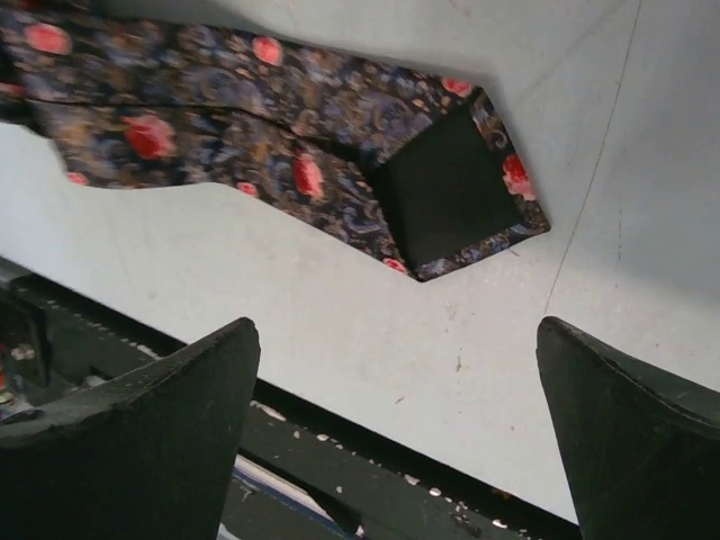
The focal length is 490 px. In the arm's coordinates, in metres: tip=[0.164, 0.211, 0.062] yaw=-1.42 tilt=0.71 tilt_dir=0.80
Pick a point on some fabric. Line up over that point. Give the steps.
Fabric: at (359, 141)
Where the gripper would land: (459, 274)
Offset right in the image ≈ -0.043 m
Offset up in the image ≈ 0.052 m
Image right, in the arm's axes = (cos(yaw), sin(yaw)) = (cos(-1.42), sin(-1.42)) = (0.150, -0.989)
Image up, in the arm's axes = (-sin(yaw), cos(yaw)) = (0.989, 0.150)
Move = offset right × image right + offset up × image up = -0.043 × (0.150, -0.989) + 0.052 × (0.989, 0.150) = (0.045, 0.050) m
Goal = tip + move = (0.164, 0.211) + (0.045, 0.050) = (0.209, 0.261) m
Distance to move = √(0.045² + 0.050²) = 0.067 m
Lined up before moving (within 0.02 m)? 0.067 ≥ 0.02, so no
